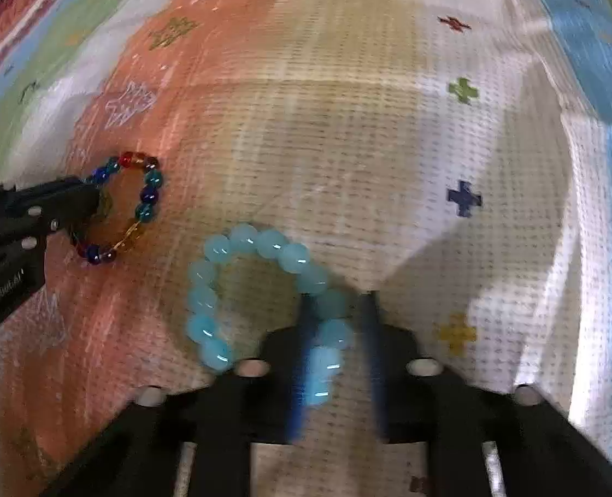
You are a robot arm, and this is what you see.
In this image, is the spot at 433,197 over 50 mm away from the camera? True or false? true
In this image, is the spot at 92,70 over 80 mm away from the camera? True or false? true
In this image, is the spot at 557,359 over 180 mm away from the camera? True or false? false
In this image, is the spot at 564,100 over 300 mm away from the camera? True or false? false
